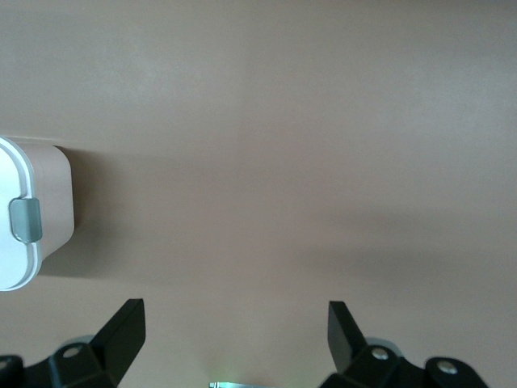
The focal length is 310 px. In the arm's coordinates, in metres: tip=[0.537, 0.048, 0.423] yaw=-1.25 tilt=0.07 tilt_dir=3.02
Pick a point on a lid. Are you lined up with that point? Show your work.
Lid: pixel (20, 214)
Spot straight below the gripper: (259, 185)
Offset right in the picture ~ -0.334 m
Offset up in the picture ~ -0.015 m
Picture right, in the arm's axes = (cos(yaw), sin(yaw)) = (cos(-1.25), sin(-1.25)) = (0.315, -0.949)
Picture up, in the arm's axes = (-sin(yaw), cos(yaw)) = (0.949, 0.315)
Move = offset right * picture right + offset up * picture up = -0.334 * (0.315, -0.949) + (-0.015) * (0.949, 0.315) = (-0.119, 0.312) m
Goal = tip + move = (0.537, 0.048) + (-0.119, 0.312) = (0.418, 0.360) m
Length of the move = sqrt((-0.119)**2 + 0.312**2) = 0.334 m
Lined up (within 0.02 m)? 0.334 >= 0.02, so no
